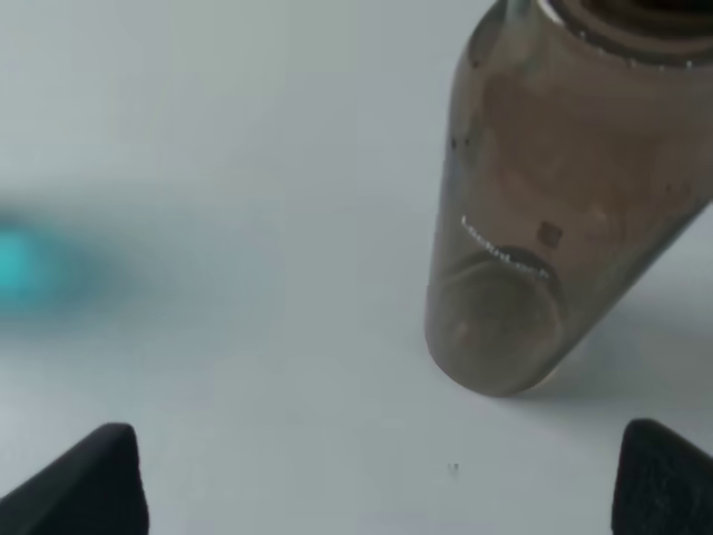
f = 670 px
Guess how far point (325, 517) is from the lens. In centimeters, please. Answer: It's 27.8 cm away.
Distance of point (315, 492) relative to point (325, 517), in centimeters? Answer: Around 1.1 cm.
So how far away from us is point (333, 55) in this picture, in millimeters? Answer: It's 373 mm away.
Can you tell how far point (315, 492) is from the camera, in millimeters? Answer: That's 282 mm.
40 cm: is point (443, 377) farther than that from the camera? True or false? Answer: false
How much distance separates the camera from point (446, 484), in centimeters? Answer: Roughly 28.2 cm.
